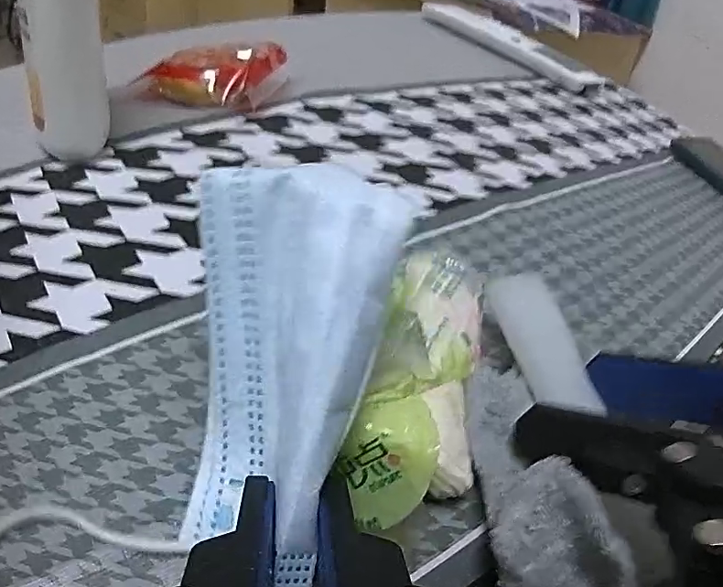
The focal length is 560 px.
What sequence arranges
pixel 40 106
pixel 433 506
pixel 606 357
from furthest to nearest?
pixel 40 106, pixel 606 357, pixel 433 506

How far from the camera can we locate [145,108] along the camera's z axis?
0.282 m

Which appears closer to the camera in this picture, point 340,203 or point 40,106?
point 340,203

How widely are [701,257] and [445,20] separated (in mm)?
341

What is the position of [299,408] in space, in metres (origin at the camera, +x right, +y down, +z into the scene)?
(-0.012, 0.022, 0.108)

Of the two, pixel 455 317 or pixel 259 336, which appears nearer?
pixel 259 336

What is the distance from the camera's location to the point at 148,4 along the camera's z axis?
1.458 metres

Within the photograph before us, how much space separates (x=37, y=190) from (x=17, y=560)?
167 mm

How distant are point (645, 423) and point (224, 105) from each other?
0.253 metres

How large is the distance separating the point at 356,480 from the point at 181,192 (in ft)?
0.503

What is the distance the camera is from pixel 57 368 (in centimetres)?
15.1

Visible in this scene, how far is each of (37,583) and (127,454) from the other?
0.043 meters

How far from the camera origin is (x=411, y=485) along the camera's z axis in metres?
0.124

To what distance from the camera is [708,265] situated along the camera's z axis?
0.873 ft

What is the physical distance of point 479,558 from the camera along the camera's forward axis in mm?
131

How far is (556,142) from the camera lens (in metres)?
0.336

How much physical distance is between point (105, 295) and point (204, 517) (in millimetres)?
94

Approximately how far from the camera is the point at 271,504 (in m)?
0.103

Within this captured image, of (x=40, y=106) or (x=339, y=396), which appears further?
(x=40, y=106)

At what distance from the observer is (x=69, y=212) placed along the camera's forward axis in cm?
20.7

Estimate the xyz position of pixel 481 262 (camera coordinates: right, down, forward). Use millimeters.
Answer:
(48, -13, 223)

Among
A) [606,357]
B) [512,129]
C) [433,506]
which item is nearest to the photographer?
[433,506]

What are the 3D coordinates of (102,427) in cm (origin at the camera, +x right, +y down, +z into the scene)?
(-7.1, 3.6, 13.9)
